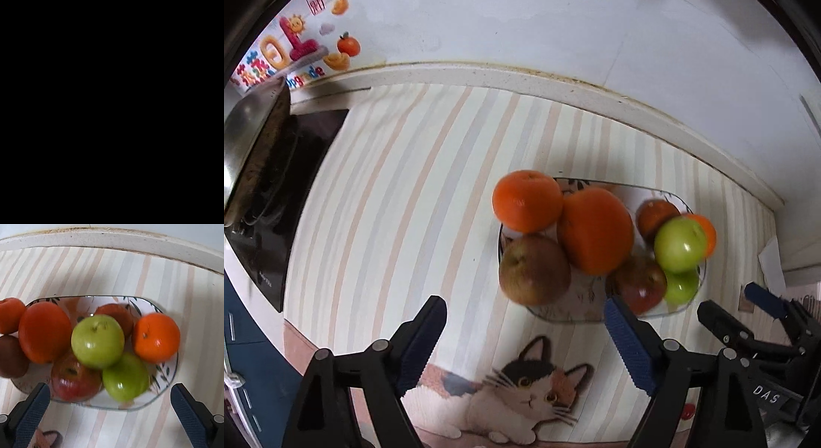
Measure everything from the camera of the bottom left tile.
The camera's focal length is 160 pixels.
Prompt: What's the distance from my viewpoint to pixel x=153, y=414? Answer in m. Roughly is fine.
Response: Roughly 0.21 m from the viewpoint.

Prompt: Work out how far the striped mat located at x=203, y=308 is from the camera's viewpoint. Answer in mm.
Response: I'd estimate 242 mm.

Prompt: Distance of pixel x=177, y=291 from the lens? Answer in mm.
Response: Maybe 256 mm.

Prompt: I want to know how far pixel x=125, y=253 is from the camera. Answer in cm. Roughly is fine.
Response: It's 29 cm away.

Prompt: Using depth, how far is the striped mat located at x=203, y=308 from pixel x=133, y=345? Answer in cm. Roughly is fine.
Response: The distance is about 15 cm.

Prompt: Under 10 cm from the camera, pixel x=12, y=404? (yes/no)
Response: no

